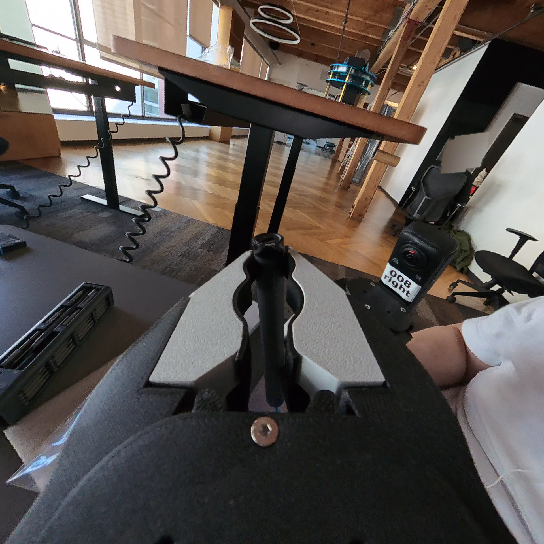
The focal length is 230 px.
**I'd like to know the distance between point 429,180 and the black rod near 269,323.**
3.85 m

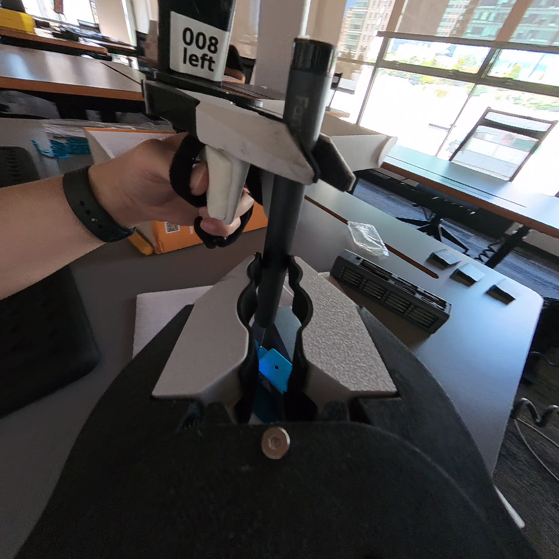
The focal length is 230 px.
**I'd like to know the distance between the grey table near 453,363 and the small blue metal bracket near 273,370.**
0.25 m

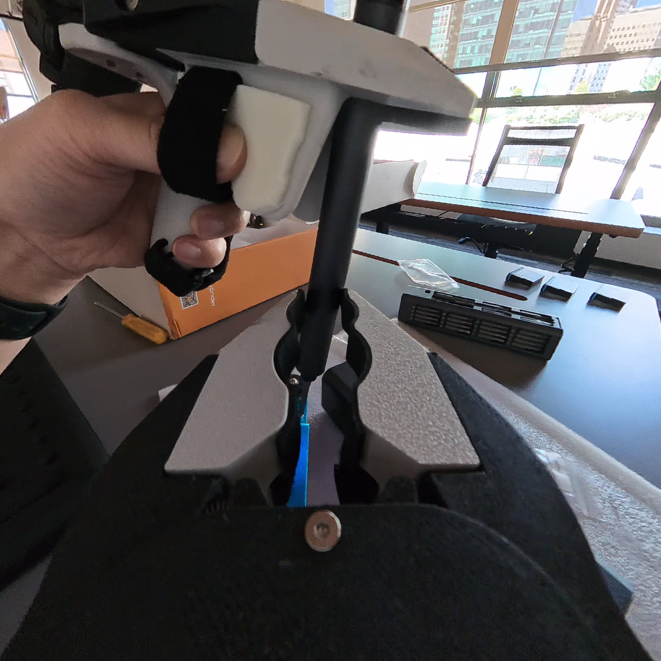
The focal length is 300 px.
**I'd like to know the distance between the yellow screwdriver near 143,326 and point 496,269.**
0.58 m

